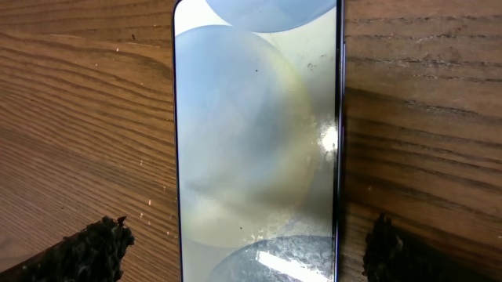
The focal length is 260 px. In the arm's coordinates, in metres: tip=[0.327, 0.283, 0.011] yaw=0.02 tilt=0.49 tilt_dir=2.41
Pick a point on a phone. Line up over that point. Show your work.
Phone: at (259, 48)
Spot straight below the gripper: (265, 213)
Offset right in the picture ≈ -0.004 m
Offset up in the picture ≈ 0.072 m
Picture right, in the arm's axes = (cos(yaw), sin(yaw)) = (cos(0.02), sin(0.02)) = (1.000, 0.020)
Picture up, in the arm's axes = (-sin(yaw), cos(yaw)) = (-0.020, 1.000)
Move = offset right × picture right + offset up × picture up = -0.004 × (1.000, 0.020) + 0.072 × (-0.020, 1.000) = (-0.005, 0.072) m
Target = tip + move = (0.327, 0.283) + (-0.005, 0.072) = (0.322, 0.355) m
Length of the move = √((-0.005)² + 0.072²) = 0.072 m
Lined up to begin with (within 0.02 m)? 0.072 ≥ 0.02, so no
